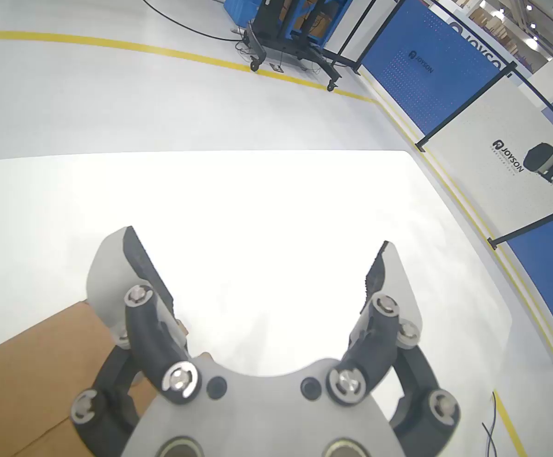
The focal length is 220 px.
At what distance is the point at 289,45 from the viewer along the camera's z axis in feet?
6.895

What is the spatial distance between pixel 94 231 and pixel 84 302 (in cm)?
6.9

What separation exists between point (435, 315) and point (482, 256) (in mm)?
2490

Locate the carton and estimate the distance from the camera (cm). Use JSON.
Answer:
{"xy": [33, 368], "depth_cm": 13.0}

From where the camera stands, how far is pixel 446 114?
2571 millimetres

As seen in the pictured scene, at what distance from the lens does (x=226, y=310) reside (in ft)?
0.761

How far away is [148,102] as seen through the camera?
1.104 metres

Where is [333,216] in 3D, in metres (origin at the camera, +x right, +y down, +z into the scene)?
(0.101, -0.021, 0.399)

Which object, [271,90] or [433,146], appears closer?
[271,90]

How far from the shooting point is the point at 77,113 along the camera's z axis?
2.867ft

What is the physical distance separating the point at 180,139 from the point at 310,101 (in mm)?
1440

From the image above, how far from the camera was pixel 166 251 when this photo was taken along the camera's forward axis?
22.8cm

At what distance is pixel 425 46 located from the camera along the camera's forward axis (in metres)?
2.559

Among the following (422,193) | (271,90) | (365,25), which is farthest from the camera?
(365,25)

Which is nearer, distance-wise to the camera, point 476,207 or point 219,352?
point 219,352

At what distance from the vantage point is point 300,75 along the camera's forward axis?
2246 mm

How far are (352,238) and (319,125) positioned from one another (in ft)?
5.715

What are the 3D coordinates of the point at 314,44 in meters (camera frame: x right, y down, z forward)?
(0.448, -2.140, 2.538)
